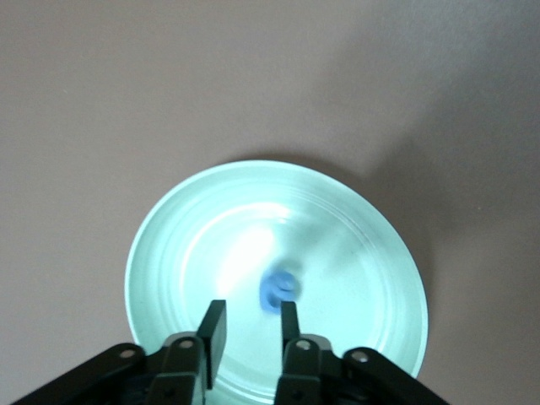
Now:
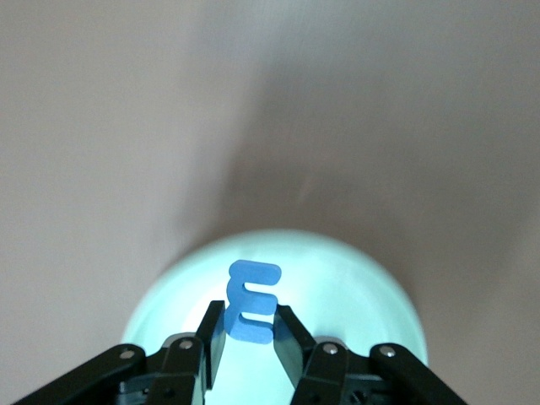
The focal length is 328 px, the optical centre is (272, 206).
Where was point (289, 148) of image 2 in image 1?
[353, 99]
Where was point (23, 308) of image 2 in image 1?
[87, 174]
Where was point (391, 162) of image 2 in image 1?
[460, 144]
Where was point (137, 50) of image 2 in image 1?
out of view
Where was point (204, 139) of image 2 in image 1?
[273, 67]
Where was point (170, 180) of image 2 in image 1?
[230, 98]
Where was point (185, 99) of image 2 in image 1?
[267, 23]
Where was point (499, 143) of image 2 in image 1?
out of view
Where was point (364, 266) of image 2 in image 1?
[388, 241]
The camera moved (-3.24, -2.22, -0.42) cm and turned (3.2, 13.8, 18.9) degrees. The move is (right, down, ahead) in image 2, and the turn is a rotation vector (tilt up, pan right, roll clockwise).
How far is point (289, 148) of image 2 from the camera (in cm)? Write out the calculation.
Match in image 1: (353, 99)
Lens distortion: small
With the camera's turn undone = (353, 99) rotated by (-3.2, -13.8, -18.9) degrees = (239, 113)
Shift in x = 239 − 289 = -50 px
Pixels from centre = 239 − 272 = -33 px
Depth = (focal length × move right − pixels from centre × move ahead) ÷ shift = (328 × (-3.24) − (-33) × (-0.42)) ÷ (-50) = (-1062.72 − 13.86) ÷ (-50) = -1076.58 ÷ (-50) = 21.5 cm
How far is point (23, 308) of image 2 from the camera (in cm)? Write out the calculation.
Match in image 1: (87, 174)
Lens distortion: small
With the camera's turn undone = (87, 174) rotated by (-3.2, -13.8, -18.9) degrees = (-33, 276)
Shift in x = -33 − 23 = -56 px
Pixels from centre = -33 − 272 = -305 px
Depth = (focal length × move right − pixels from centre × move ahead) ÷ shift = (328 × (-3.24) − (-305) × (-0.42)) ÷ (-56) = (-1062.72 − 128.1) ÷ (-56) = -1190.82 ÷ (-56) = 21.3 cm
